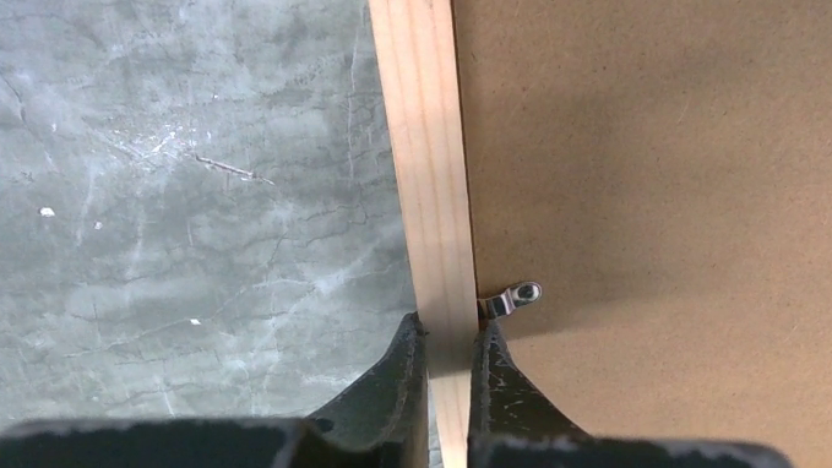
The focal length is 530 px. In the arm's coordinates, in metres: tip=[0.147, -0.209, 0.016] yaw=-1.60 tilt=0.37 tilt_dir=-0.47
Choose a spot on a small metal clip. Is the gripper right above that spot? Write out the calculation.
Small metal clip: pixel (521, 293)
Going straight down, the gripper lands at: (458, 313)
Offset right in the image ≈ 0.017 m
Offset up in the image ≈ 0.008 m
Image right, in the arm's axes = (cos(yaw), sin(yaw)) = (cos(-1.60), sin(-1.60)) = (-0.029, -1.000)
Image up, in the arm's axes = (-sin(yaw), cos(yaw)) = (1.000, -0.029)
Move = offset right × image right + offset up × image up = 0.017 × (-0.029, -1.000) + 0.008 × (1.000, -0.029) = (0.008, -0.017) m
New position = tip + move = (0.147, -0.209) + (0.008, -0.017) = (0.155, -0.226) m
Length of the move = √(0.008² + (-0.017)²) = 0.019 m
Lined up (within 0.02 m)? 0.019 < 0.02, so yes
